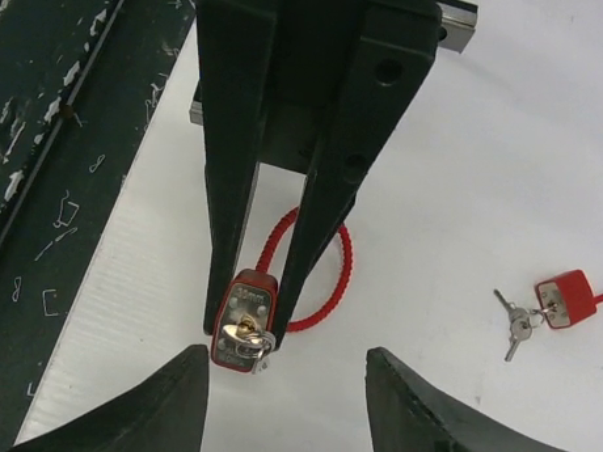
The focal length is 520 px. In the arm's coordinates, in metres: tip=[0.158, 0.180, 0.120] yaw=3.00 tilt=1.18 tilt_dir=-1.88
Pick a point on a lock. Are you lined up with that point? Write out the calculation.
Lock: at (244, 343)
Going straight down, the gripper lands at: (247, 375)
Error right in the picture ≈ -0.003 m
Error up in the picture ≈ 0.010 m
Picture right, in the arm's axes = (cos(yaw), sin(yaw)) = (cos(3.00), sin(3.00)) = (-0.990, 0.141)
Picture up, in the arm's axes = (-sin(yaw), cos(yaw)) = (-0.141, -0.990)
Move = error right × picture right + error up × picture up = -0.003 × (-0.990, 0.141) + 0.010 × (-0.141, -0.990) = (0.002, -0.010) m
Target = tip + move = (0.158, 0.180) + (0.002, -0.010) = (0.160, 0.170) m
Length of the move = √(0.002² + (-0.010)²) = 0.010 m
Lined up (within 0.02 m)? 0.010 < 0.02, so yes
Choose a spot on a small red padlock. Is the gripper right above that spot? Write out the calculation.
Small red padlock: at (566, 298)
Going straight down, the gripper lands at: (247, 375)
Error right in the picture ≈ 0.237 m
Error up in the picture ≈ 0.066 m
Picture right, in the arm's axes = (cos(yaw), sin(yaw)) = (cos(3.00), sin(3.00)) = (-0.990, 0.141)
Picture up, in the arm's axes = (-sin(yaw), cos(yaw)) = (-0.141, -0.990)
Move = error right × picture right + error up × picture up = 0.237 × (-0.990, 0.141) + 0.066 × (-0.141, -0.990) = (-0.244, -0.032) m
Target = tip + move = (0.158, 0.180) + (-0.244, -0.032) = (-0.086, 0.148) m
Length of the move = √((-0.244)² + (-0.032)²) = 0.246 m
Lined up (within 0.02 m)? 0.246 ≥ 0.02, so no
